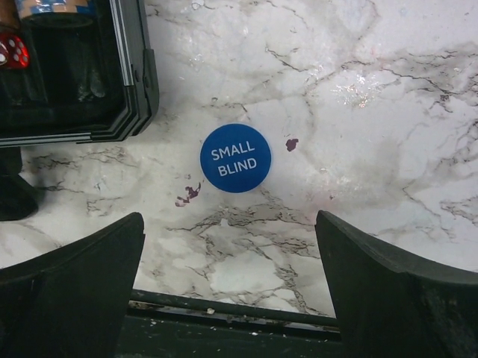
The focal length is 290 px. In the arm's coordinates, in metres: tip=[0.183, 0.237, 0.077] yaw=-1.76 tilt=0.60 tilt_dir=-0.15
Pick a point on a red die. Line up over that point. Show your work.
Red die: at (13, 52)
Where the gripper would land: (235, 185)
Gap right in the picture ≈ -0.126 m
Gap up in the picture ≈ 0.088 m
Picture right, in the arm's axes = (cos(yaw), sin(yaw)) = (cos(-1.76), sin(-1.76)) = (-0.188, -0.982)
Picture up, in the arm's axes = (-sin(yaw), cos(yaw)) = (0.982, -0.188)
Move = gap right × picture right + gap up × picture up = -0.126 × (-0.188, -0.982) + 0.088 × (0.982, -0.188) = (0.110, 0.107) m
Target = tip + move = (0.183, 0.237) + (0.110, 0.107) = (0.293, 0.344) m
Length of the move = √(0.110² + 0.107²) = 0.153 m
Already lined up (within 0.02 m)? 0.153 ≥ 0.02, so no
